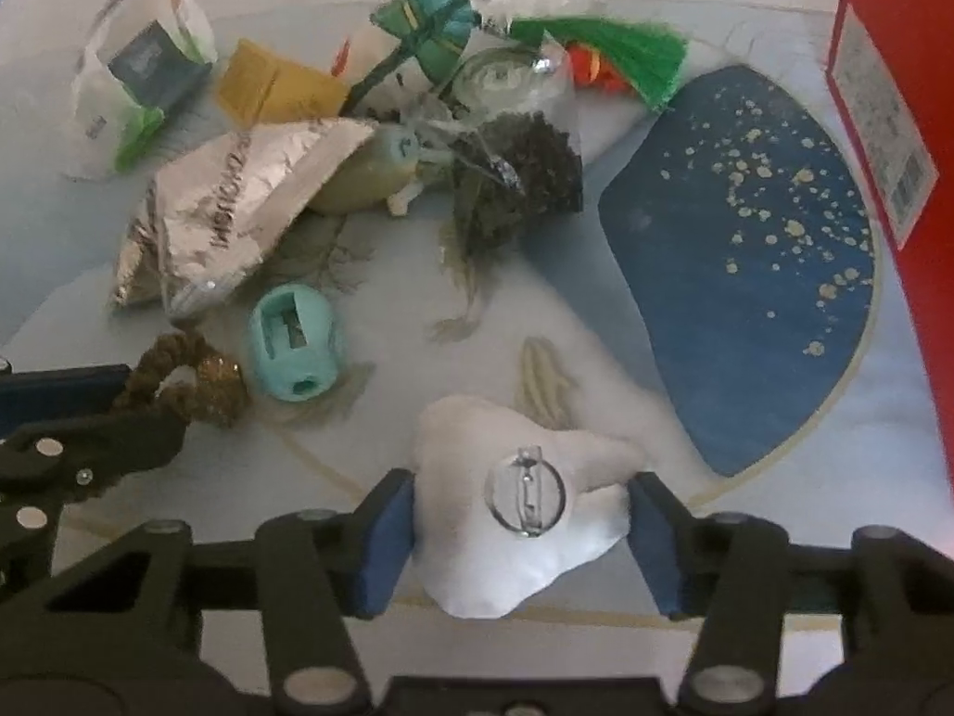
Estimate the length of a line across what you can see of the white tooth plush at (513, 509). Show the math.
Actual size ≈ 4.2 cm
Endpoints: (486, 616), (536, 425)
Apparent size = √((536 − 486)² + (616 − 425)²) = 197 px
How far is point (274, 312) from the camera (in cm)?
21.2
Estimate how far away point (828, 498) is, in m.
0.181
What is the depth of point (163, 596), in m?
0.070
